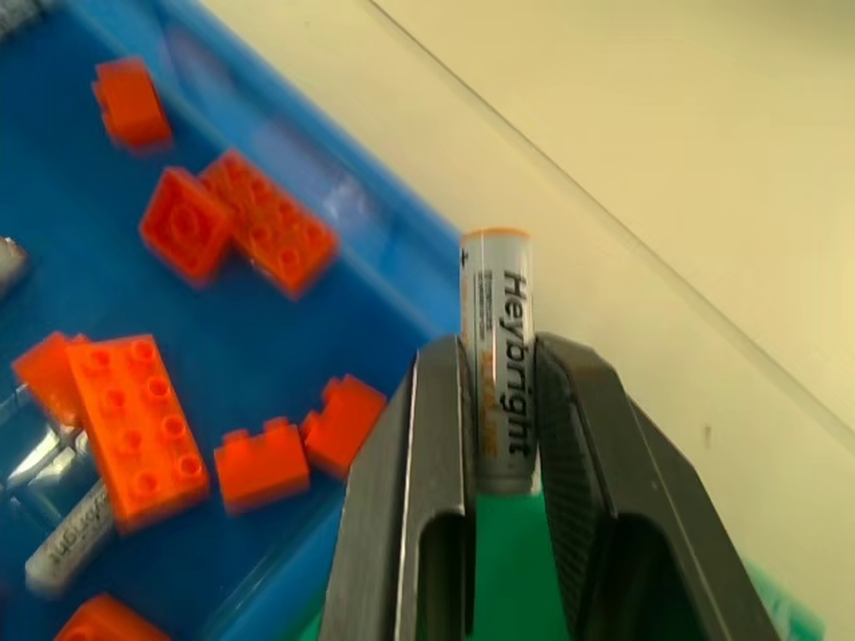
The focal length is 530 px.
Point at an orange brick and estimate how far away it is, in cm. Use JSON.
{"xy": [152, 470], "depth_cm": 17.5}
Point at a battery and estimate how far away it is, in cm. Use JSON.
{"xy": [497, 323], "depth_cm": 9.2}
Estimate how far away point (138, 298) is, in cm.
20.8
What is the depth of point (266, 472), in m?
0.182
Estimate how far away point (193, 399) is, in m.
0.197
